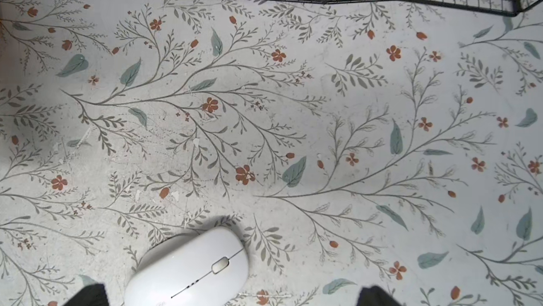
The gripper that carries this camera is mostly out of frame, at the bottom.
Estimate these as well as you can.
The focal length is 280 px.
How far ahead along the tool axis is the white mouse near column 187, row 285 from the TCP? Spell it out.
nine centimetres
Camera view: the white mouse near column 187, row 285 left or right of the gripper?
left
